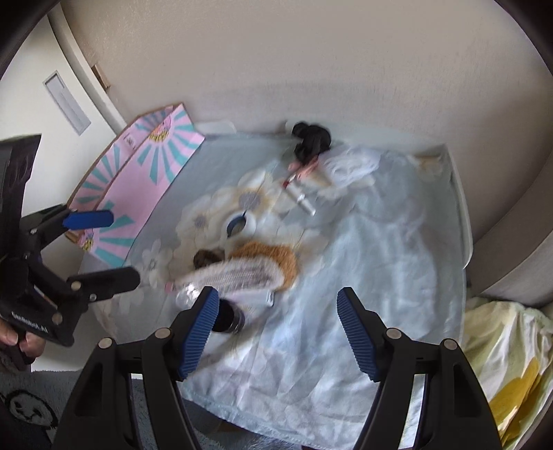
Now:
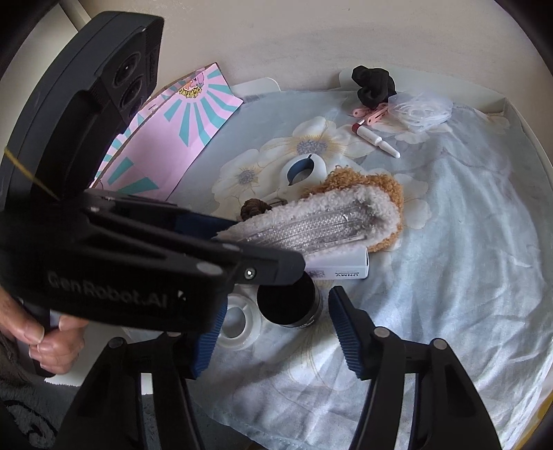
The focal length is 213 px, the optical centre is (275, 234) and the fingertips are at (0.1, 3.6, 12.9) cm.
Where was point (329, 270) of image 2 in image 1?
[246, 301]
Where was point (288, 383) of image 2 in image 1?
[224, 368]
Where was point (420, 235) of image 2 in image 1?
[312, 280]
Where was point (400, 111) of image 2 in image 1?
[327, 168]
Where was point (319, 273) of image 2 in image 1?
[241, 302]
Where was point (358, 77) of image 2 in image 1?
[297, 133]
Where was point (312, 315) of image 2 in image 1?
[235, 327]
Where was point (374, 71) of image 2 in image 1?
[311, 129]
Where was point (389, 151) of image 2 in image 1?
[306, 209]
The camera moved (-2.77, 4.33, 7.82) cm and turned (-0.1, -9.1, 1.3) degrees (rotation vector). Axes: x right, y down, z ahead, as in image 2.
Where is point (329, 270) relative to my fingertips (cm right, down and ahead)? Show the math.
Same point in image 1: (246, 301)
Lens distortion: too large to triangulate
Depth by eye: about 12.3 cm
Right of the camera = (x - centre x) * depth / focal length = (329 - 275) * 12.3 / 213 = 3.1 cm
Down from the camera = (y - centre y) * depth / focal length = (270 - 234) * 12.3 / 213 = 2.1 cm
From the fingertips = (right, down, depth) - fingertips = (3.1, 2.1, 12.3) - (0.1, 3.6, 12.9) = (3.0, -1.5, -0.6) cm
Would the fingertips close on that exact spot? maybe
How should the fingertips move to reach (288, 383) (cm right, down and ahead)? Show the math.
Same point in image 1: (224, 368)
Lens distortion: too large to triangulate
Depth by eye: about 11.0 cm
Right of the camera: about 0.8 cm
Down from the camera: about 9.4 cm
From the fingertips = (right, down, depth) - fingertips = (0.8, 9.4, 11.0) - (0.1, 3.6, 12.9) = (0.7, 5.8, -1.9) cm
Would the fingertips close on that exact spot? no
